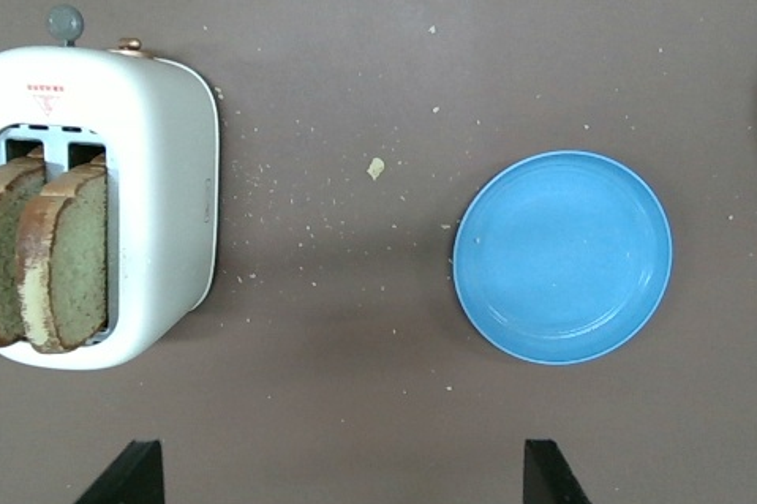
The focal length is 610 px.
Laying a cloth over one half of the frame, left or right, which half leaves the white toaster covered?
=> left
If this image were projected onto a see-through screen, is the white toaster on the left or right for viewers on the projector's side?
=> left
